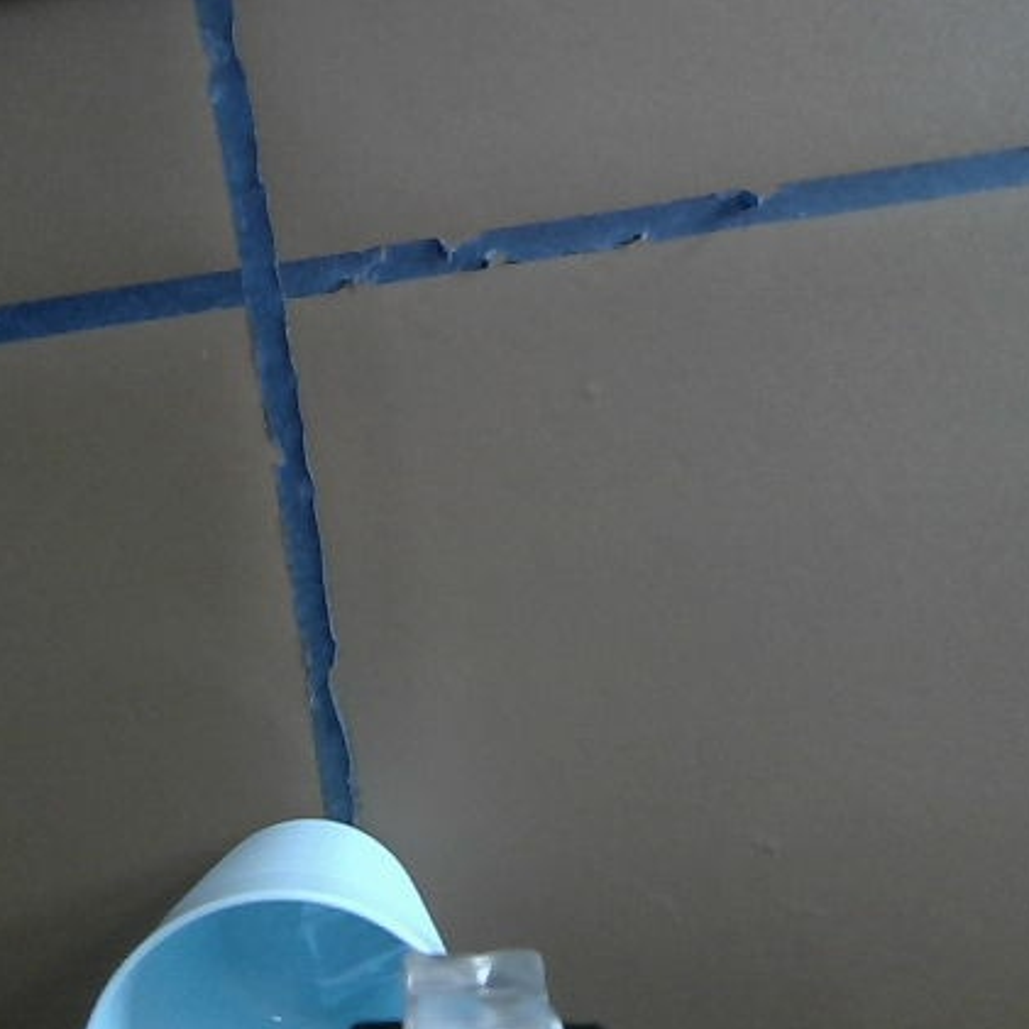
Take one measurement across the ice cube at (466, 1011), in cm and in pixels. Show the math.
True span ≈ 1.9 cm
Endpoints: (404, 1011), (553, 1011)
Span in the image = 553 - 404 = 149 px
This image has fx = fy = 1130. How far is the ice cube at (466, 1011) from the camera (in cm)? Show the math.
Distance from the camera = focal length · true span / span in the image = 1130 · 1.9 / 149 = 14.4 cm
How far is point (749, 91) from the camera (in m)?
0.295
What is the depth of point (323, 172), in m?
0.294
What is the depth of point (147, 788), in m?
0.293
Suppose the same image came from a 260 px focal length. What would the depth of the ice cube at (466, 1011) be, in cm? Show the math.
Distance from the camera = focal length · true span / span in the image = 260 · 1.9 / 149 = 3.3 cm
